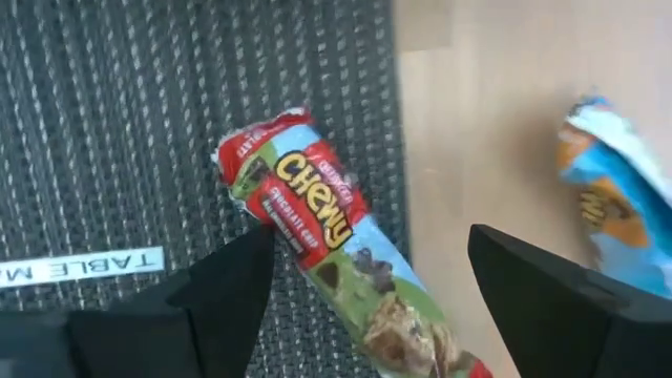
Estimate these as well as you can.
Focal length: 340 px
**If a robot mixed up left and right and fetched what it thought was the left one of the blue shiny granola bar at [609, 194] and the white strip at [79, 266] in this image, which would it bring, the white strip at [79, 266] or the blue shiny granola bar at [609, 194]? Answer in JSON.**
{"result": "the blue shiny granola bar"}

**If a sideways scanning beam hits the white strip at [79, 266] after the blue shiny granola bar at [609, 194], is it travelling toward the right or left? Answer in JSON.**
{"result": "left"}

